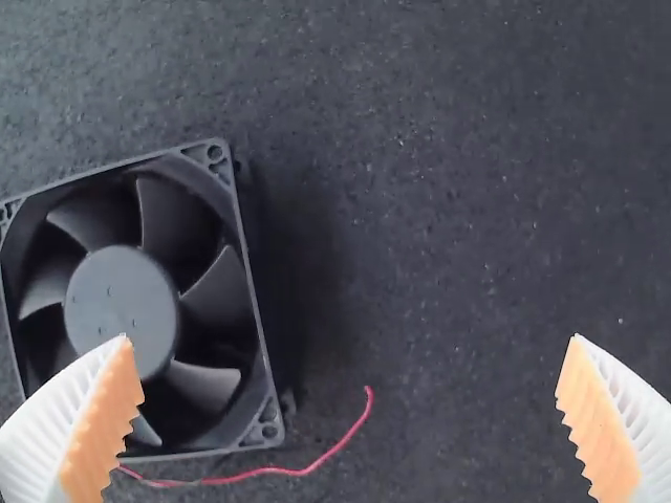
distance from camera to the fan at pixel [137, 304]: 17 centimeters
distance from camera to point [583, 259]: 19 centimeters
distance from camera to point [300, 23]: 20 centimeters
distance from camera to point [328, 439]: 20 centimeters
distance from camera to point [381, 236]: 20 centimeters
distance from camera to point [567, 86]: 20 centimeters
